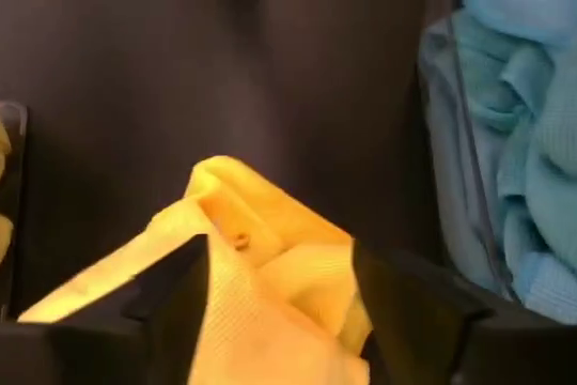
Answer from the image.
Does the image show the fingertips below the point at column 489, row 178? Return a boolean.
True.
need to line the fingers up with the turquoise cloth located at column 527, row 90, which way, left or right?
For alignment with the turquoise cloth located at column 527, row 90, the direction of travel is right.
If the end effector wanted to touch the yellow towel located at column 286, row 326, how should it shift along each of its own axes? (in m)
The fingertips will meet the yellow towel located at column 286, row 326 after a gripper-frame move of 0.006 metres right, 0.051 metres down and 0.028 metres forward.
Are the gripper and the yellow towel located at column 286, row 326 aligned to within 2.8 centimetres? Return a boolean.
false
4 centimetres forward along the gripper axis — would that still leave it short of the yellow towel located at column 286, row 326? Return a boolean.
false
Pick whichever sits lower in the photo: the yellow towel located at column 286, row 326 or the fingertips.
In the photo, the yellow towel located at column 286, row 326 appears lower than the fingertips.
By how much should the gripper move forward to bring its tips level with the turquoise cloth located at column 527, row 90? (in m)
The turquoise cloth located at column 527, row 90 lies ahead of the gripper tips, along the gripper axis, by 0.067 metres.
